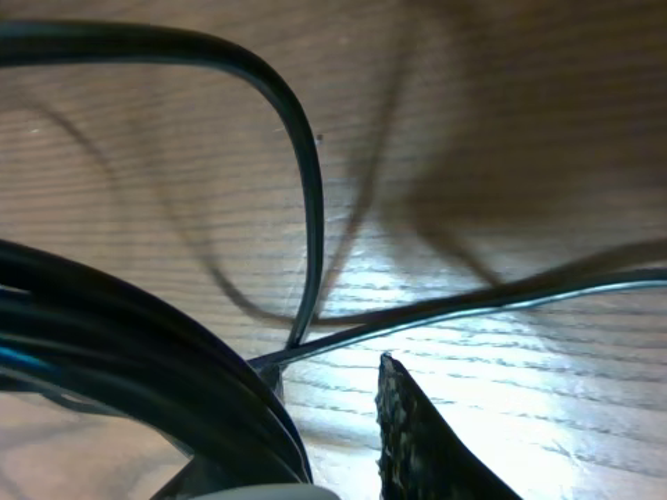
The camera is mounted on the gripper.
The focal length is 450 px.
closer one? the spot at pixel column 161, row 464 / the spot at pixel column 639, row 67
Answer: the spot at pixel column 639, row 67
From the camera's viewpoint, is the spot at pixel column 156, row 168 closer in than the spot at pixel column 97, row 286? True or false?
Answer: false
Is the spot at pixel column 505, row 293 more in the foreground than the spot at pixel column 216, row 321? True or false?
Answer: true
